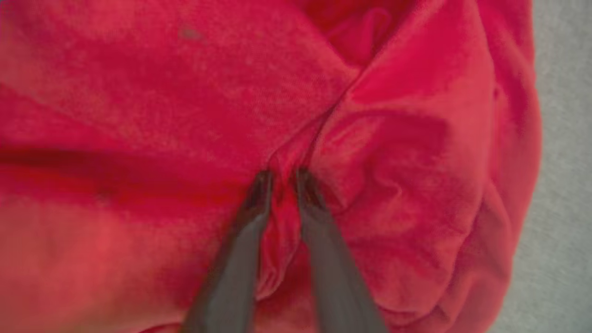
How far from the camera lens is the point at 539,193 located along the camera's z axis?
92mm

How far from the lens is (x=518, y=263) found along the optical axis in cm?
9.7

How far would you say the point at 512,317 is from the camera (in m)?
0.099

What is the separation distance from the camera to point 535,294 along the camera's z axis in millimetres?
98
